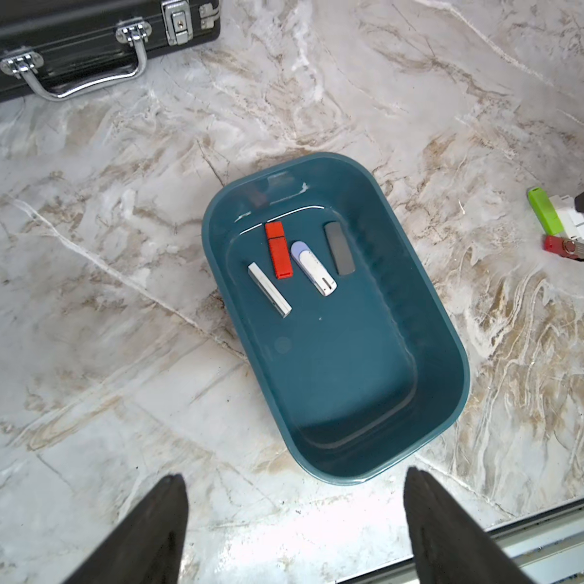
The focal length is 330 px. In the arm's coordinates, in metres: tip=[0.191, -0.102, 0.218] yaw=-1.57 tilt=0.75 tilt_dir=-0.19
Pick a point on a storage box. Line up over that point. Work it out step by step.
Storage box: at (336, 364)
Spot straight below the gripper: (256, 423)
Gap right in the image: about 0.074 m
Gap up in the image: about 0.050 m
Image right, in the arm's axes = (cos(yaw), sin(yaw)) = (cos(-1.57), sin(-1.57)) = (0.001, -1.000)
Image up, in the arm's axes = (-sin(yaw), cos(yaw)) = (1.000, 0.001)
Move = gap right * image right + gap up * image up = 0.074 * (0.001, -1.000) + 0.050 * (1.000, 0.001) = (0.050, -0.074) m
Target = tip + move = (0.191, -0.102) + (0.050, -0.074) = (0.241, -0.176) m
Length of the move = sqrt(0.050^2 + (-0.074)^2) = 0.089 m
Lined up before the move (within 0.02 m)? 0.089 >= 0.02, so no
